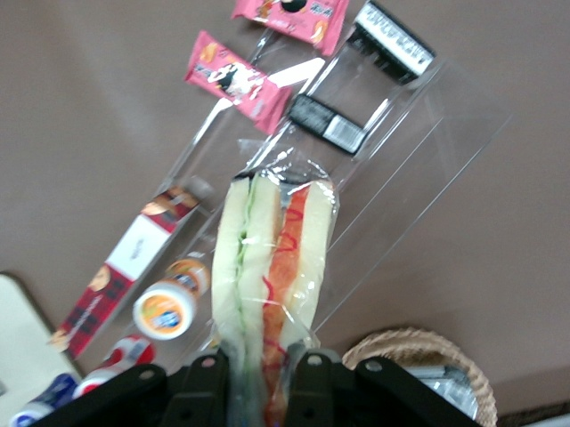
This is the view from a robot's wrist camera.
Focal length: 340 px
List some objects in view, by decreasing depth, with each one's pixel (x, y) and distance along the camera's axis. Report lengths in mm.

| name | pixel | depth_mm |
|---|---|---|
| blue bottle | [60, 392] | 534 |
| woven basket | [406, 347] | 467 |
| clear plastic package | [451, 382] | 429 |
| red plaid cookie box | [150, 230] | 376 |
| pink snack packet | [212, 67] | 374 |
| pink snack packet | [319, 23] | 358 |
| white plastic object | [166, 310] | 332 |

